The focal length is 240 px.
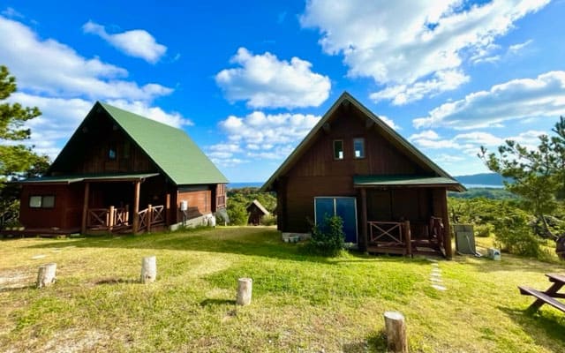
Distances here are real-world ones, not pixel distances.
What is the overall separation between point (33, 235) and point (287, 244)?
1372 cm

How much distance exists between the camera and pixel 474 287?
20.2ft

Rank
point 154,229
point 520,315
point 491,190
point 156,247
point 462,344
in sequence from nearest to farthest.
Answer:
1. point 462,344
2. point 520,315
3. point 156,247
4. point 154,229
5. point 491,190

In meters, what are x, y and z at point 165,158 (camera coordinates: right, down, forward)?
(-7.32, -1.13, 15.02)

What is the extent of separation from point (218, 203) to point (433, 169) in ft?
55.7

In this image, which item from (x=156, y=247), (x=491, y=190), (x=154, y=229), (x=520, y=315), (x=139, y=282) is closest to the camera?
(x=520, y=315)

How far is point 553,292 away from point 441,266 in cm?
314

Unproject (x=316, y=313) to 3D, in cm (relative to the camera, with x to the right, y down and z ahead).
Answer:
(66, 266, 464)

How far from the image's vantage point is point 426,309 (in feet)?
16.1

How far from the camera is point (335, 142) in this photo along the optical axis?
11305 millimetres

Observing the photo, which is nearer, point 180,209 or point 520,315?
point 520,315

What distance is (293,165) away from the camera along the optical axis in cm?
1162

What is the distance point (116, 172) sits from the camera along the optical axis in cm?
1480

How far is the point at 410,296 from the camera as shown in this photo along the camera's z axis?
552 cm

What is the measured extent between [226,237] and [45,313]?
7755 mm

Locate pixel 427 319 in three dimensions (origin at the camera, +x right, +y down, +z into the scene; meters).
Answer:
(2.74, 2.69, 4.52)

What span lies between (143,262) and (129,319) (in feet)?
6.17

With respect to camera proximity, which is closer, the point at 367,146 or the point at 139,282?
the point at 139,282

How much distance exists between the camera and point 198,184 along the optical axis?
1648 centimetres

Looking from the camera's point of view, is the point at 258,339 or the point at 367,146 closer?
the point at 258,339

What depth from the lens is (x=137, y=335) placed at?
3949 mm

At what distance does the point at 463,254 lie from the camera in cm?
969

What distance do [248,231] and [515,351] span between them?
12.2 meters
